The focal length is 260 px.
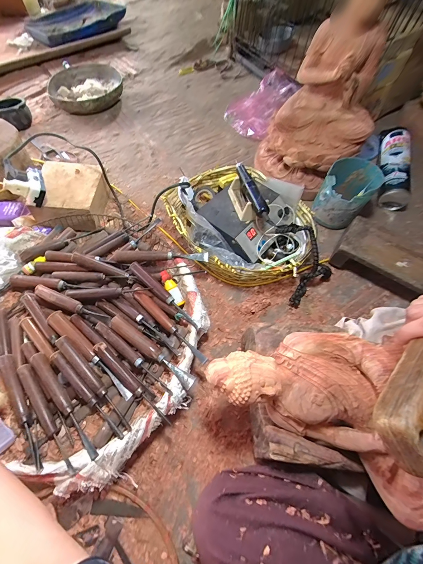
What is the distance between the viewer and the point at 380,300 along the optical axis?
61.6 cm

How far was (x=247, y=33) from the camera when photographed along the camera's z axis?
0.879 m

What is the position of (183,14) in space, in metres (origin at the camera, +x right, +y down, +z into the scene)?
(-0.129, -1.109, 1.125)

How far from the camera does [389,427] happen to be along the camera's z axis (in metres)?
0.184

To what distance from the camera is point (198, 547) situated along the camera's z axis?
320 mm

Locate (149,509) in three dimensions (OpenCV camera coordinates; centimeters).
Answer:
(-9.8, 35.3, 38.2)

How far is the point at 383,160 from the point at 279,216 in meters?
0.383

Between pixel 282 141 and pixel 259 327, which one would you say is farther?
pixel 282 141

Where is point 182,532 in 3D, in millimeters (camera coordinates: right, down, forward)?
(-47, 386, 384)

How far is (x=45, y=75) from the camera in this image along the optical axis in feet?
2.935

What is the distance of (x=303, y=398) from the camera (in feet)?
1.142

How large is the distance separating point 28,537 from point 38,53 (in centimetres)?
140.4

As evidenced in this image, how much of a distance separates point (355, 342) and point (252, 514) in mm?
255

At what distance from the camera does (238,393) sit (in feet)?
1.025

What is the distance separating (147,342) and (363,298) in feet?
1.557

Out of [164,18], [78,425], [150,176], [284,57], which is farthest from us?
[164,18]

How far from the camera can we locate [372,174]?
64.5cm

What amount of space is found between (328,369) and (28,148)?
934 mm

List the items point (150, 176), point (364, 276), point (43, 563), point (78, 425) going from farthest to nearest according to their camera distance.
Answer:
point (150, 176)
point (364, 276)
point (78, 425)
point (43, 563)

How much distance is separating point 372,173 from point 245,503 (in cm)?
68.6

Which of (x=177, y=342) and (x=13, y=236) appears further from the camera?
(x=13, y=236)

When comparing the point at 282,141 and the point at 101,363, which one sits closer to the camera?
the point at 101,363

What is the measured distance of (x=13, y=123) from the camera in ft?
2.414
